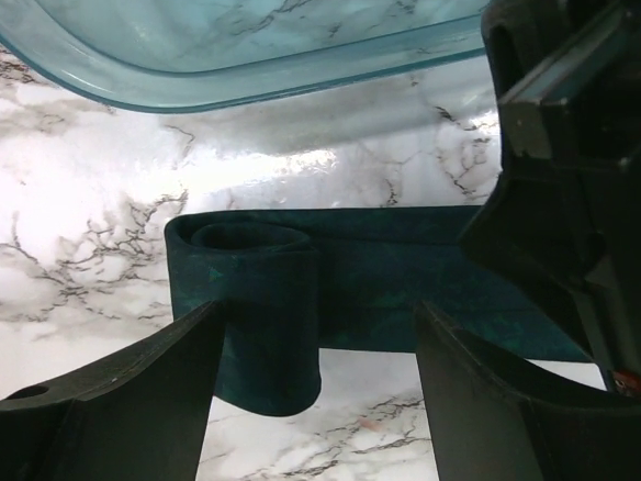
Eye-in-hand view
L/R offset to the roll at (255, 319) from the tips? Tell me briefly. Something like 2 centimetres to the left.
